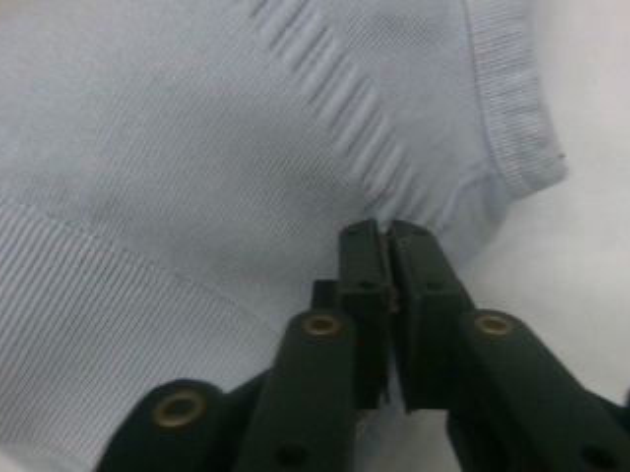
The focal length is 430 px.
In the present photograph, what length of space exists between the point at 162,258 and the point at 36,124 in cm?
3.9

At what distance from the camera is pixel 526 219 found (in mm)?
150

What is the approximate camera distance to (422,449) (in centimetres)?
12.2

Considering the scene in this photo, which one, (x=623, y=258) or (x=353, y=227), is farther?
(x=623, y=258)

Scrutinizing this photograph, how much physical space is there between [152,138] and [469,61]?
0.330 feet

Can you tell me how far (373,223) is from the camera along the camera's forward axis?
11.9cm

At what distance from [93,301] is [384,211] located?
7.7cm

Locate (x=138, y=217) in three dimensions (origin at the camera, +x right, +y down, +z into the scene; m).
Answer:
(-0.039, -0.004, 0.098)

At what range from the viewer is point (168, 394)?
2.38 inches

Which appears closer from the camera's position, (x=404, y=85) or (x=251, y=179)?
(x=251, y=179)

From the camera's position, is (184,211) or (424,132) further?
(424,132)

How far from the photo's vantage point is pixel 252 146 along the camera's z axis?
4.15 inches

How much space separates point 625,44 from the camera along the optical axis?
0.596ft

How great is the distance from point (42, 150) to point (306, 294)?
0.228ft

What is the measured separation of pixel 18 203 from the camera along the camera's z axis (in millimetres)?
91

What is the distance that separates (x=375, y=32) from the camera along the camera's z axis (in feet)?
0.407

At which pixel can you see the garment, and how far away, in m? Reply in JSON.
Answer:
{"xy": [170, 177], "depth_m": 0.099}

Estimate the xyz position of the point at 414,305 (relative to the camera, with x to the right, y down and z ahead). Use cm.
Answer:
(1.8, 1.2, 7.5)
